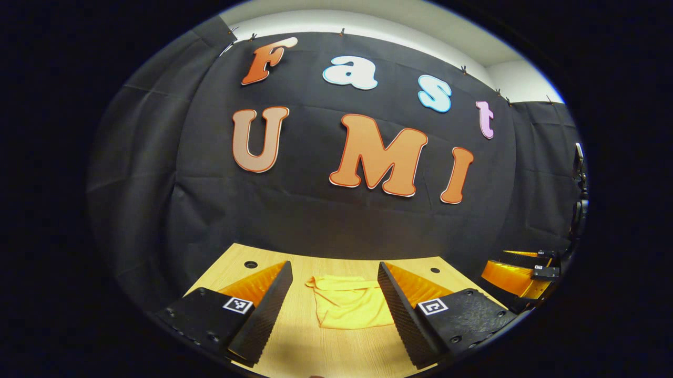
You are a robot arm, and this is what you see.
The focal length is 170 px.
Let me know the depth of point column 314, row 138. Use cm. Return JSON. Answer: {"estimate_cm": 60.2}
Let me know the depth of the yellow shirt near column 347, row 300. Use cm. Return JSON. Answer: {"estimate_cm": 40.3}
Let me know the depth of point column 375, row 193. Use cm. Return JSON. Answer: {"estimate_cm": 63.9}
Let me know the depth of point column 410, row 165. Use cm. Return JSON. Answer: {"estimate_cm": 59.0}
